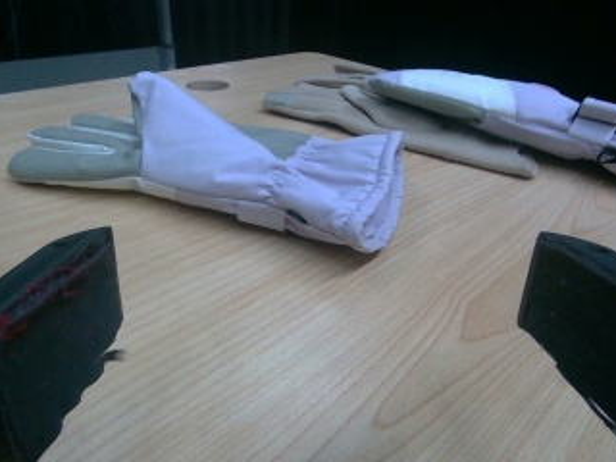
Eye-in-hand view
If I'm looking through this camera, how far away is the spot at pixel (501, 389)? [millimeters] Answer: 159 millimeters.
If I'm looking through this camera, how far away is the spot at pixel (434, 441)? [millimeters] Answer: 139 millimeters.
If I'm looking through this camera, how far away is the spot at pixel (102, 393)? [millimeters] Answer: 141 millimeters.
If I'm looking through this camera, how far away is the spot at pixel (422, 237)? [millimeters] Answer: 240 millimeters.
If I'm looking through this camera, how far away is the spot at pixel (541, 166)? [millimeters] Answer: 337 millimeters.
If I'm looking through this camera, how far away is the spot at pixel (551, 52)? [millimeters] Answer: 637 millimeters.
